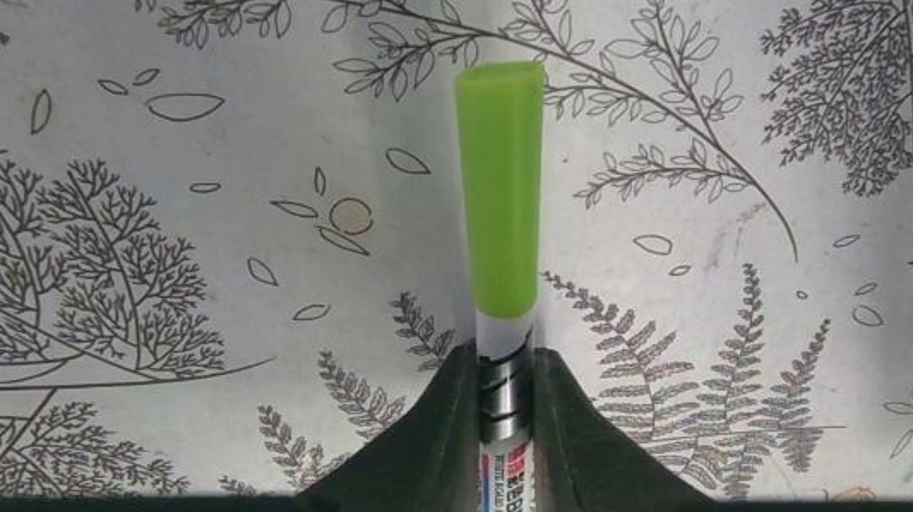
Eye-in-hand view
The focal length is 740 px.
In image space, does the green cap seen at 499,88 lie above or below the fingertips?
Above.
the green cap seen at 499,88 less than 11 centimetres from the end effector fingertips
Yes.
